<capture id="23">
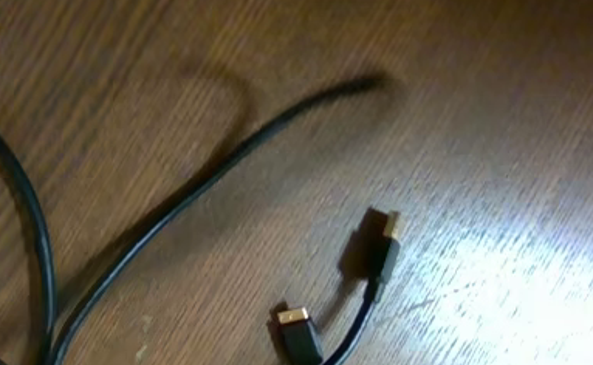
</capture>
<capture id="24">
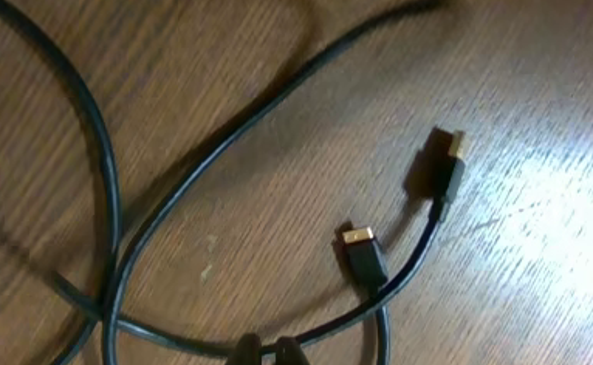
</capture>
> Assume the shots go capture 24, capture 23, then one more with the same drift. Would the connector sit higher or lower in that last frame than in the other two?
lower
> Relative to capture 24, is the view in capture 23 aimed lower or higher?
higher
